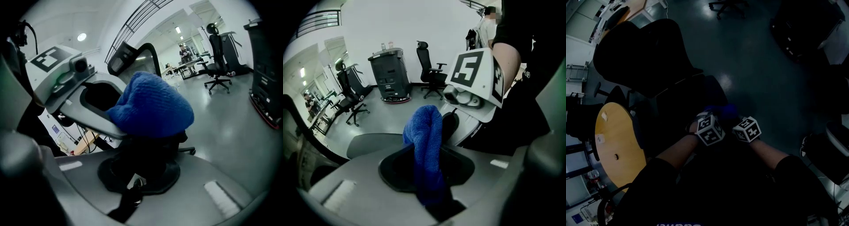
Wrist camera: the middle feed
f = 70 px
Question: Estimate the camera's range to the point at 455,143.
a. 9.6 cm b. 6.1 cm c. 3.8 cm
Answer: a

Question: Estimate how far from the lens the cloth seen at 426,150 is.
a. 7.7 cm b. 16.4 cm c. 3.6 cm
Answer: a

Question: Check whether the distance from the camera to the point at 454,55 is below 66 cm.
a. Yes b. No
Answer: b

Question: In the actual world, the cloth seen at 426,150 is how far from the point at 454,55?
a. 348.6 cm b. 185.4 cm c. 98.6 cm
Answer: b

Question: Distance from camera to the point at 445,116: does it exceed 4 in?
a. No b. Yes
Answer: b

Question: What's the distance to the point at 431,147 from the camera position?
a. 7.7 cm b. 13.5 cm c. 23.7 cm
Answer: a

